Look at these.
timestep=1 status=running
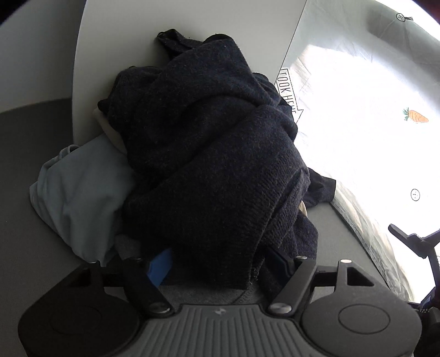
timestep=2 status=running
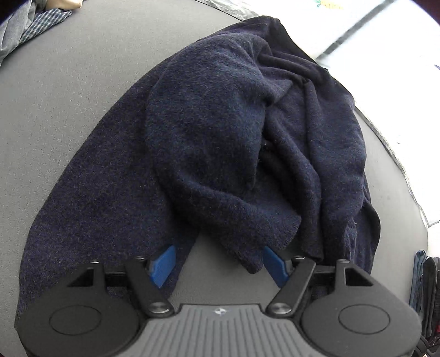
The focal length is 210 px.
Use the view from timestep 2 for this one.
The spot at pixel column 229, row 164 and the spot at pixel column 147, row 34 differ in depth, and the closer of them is the spot at pixel column 229, row 164.
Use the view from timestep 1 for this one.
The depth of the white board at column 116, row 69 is 17.7cm.
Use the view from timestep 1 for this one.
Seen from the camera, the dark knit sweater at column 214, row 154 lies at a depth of 14.4cm.
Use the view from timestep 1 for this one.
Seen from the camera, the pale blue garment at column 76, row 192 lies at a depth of 16.6cm.
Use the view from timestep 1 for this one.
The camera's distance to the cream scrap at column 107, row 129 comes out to 17.8cm.
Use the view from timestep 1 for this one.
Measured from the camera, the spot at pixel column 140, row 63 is 19.2cm away.
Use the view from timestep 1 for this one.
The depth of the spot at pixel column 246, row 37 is 25.8cm.
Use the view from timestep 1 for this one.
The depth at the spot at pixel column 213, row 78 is 15.1cm.
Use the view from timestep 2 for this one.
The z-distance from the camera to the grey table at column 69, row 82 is 17.3cm.
